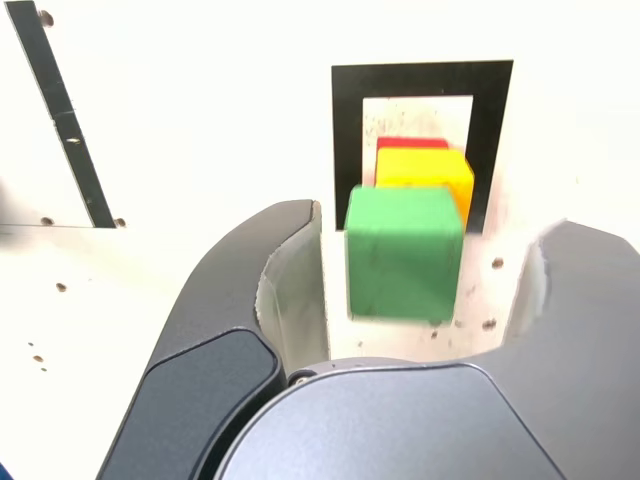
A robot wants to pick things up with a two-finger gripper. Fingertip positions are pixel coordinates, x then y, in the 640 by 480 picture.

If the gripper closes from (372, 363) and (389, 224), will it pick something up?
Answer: No

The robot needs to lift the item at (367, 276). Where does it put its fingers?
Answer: [[306, 232], [496, 236]]

